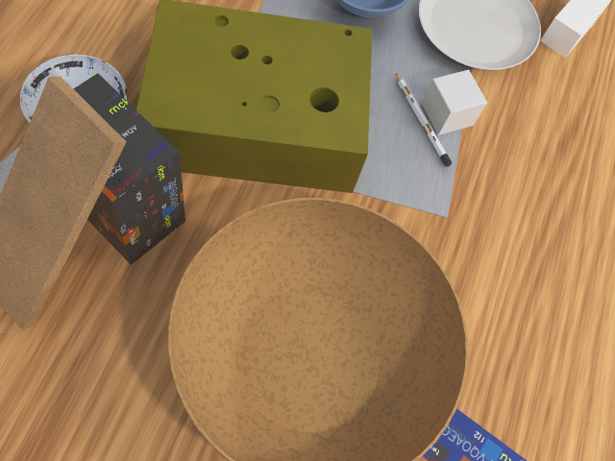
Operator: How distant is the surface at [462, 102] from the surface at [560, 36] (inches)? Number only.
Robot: 7.2
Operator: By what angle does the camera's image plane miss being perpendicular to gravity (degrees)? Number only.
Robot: 26
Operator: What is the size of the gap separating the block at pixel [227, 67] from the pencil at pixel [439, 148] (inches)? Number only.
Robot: 1.7
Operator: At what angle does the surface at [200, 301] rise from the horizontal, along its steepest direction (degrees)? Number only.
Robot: 57
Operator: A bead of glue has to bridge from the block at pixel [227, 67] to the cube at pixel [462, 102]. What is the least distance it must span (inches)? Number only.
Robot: 2.8
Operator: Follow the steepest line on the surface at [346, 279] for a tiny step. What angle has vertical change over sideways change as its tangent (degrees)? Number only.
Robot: 34
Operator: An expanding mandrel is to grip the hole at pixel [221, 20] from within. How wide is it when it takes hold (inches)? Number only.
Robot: 0.6
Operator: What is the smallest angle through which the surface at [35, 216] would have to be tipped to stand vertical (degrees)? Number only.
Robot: 37
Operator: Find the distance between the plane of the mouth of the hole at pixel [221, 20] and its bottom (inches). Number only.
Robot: 0.2
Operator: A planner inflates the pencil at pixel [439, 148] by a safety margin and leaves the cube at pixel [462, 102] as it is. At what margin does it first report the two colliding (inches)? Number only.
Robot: 0.2
